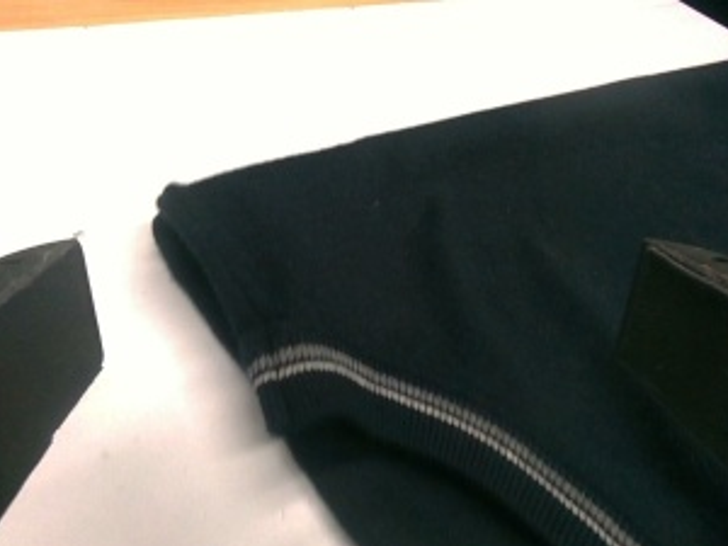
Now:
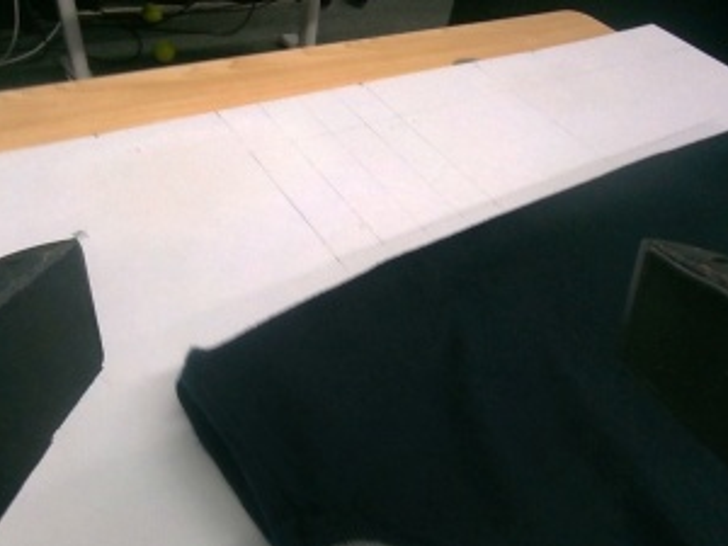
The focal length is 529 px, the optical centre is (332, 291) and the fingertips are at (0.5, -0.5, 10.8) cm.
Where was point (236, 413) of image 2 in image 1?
[210, 235]
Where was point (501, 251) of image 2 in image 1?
[482, 139]
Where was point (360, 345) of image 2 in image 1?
[337, 199]
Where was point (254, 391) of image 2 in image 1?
[229, 219]
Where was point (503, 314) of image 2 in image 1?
[481, 193]
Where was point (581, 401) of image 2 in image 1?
[553, 271]
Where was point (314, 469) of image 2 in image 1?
[283, 288]
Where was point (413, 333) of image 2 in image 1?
[391, 197]
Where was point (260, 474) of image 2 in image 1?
[231, 287]
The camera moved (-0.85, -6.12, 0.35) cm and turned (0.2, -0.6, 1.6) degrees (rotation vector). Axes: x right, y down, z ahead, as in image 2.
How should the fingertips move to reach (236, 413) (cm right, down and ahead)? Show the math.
Same point in image 1: (210, 235)
Lens distortion: small
With the camera's turn undone = (210, 235) rotated by (-0.2, 0.6, -1.6) degrees = (214, 240)
Shift in y = 240 - 413 = -173 px
Pixels from centre = 240 - 291 = -51 px
Depth = (focal length * move down - pixels from centre * move ahead) / shift = (529 * (-6.12) - (-51) * 0.35) / (-173) = (-3237.48 - (-17.85)) / (-173) = -3219.63 / (-173) = 18.6 cm
Right of the camera = (x - centre x) * depth / focal length = (236 - 332) * 18.6 / 529 = -3.4 cm
Down from the camera = (y - centre y) * depth / focal length = (413 - 291) * 18.6 / 529 = 4.3 cm
Offset = (right, down, depth) - fingertips = (-3.4, 4.3, 18.6) - (0.5, -0.5, 10.8) = (-3.9, 4.8, 7.8) cm
Between the fingers? no
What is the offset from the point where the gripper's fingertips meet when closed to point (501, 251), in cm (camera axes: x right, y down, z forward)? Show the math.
Same point in image 1: (482, 139)
Lens distortion: small
With the camera's turn undone = (482, 139) rotated by (-0.2, 0.6, -1.6) degrees = (484, 136)
Shift in y = 136 - 251 = -115 px
Pixels from centre = 136 - 291 = -155 px
Depth = (focal length * move down - pixels from centre * move ahead) / shift = (529 * (-6.12) - (-155) * 0.35) / (-115) = (-3237.48 - (-54.25)) / (-115) = -3183.23 / (-115) = 27.7 cm
Right of the camera = (x - centre x) * depth / focal length = (501 - 332) * 27.7 / 529 = 8.8 cm
Down from the camera = (y - centre y) * depth / focal length = (251 - 291) * 27.7 / 529 = -2.1 cm
Offset = (right, down, depth) - fingertips = (8.8, -2.1, 27.7) - (0.5, -0.5, 10.8) = (8.3, -1.6, 16.9) cm
Between the fingers? no
